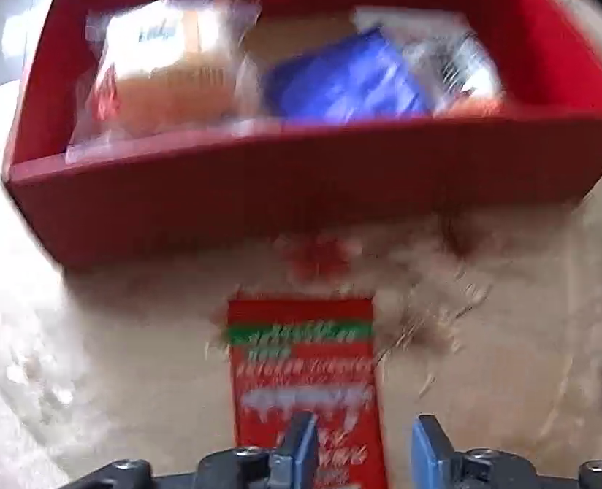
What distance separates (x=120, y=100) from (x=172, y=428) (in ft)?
0.43

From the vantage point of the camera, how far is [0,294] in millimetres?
229

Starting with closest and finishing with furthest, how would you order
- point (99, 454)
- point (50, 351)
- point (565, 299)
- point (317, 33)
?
point (99, 454)
point (50, 351)
point (565, 299)
point (317, 33)

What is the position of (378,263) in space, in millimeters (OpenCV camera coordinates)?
(35, 8, 245)

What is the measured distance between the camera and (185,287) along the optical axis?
235mm

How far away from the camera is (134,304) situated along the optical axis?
229 millimetres

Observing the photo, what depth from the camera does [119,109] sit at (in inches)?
8.01

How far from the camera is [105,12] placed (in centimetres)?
29.8

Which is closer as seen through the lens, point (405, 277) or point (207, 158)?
point (207, 158)

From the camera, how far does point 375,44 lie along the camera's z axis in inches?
11.07

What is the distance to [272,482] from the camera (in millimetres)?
99

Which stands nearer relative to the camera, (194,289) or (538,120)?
(538,120)

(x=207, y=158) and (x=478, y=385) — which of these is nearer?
(x=207, y=158)

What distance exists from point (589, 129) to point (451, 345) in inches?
4.64

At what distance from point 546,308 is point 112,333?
7.77 inches

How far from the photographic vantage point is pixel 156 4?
0.30 meters

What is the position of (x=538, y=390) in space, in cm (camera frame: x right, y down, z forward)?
(10.3, 6.3, 21.6)

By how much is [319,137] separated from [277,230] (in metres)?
0.06

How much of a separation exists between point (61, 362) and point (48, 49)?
0.484ft

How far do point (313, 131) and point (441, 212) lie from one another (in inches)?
3.69

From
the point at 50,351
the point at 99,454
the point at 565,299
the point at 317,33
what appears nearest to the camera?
the point at 99,454

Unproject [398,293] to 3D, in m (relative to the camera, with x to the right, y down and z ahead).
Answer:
(0.043, 0.022, 0.237)

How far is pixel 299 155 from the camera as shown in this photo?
204mm
